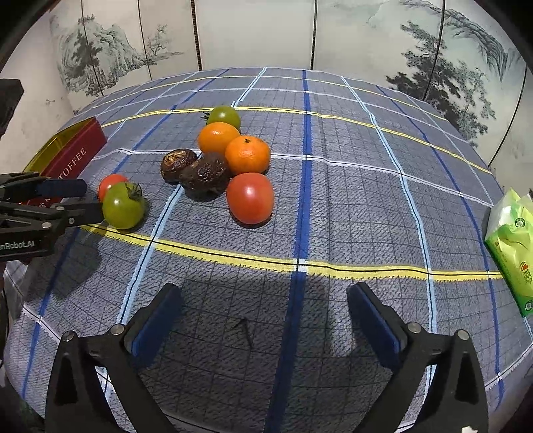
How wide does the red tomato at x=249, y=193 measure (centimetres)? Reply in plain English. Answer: To grasp the red tomato at x=249, y=193, the gripper must open about 3.0 centimetres.
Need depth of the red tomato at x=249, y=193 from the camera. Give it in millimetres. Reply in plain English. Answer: Relative to the camera, the red tomato at x=249, y=193 sits at a depth of 124 millimetres.
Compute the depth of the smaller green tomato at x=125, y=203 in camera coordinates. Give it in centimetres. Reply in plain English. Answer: The camera sees the smaller green tomato at x=125, y=203 at a depth of 12.2 centimetres.
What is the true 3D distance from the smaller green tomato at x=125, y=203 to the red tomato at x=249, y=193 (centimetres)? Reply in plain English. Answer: The segment joining the smaller green tomato at x=125, y=203 and the red tomato at x=249, y=193 has a length of 9.1 centimetres.
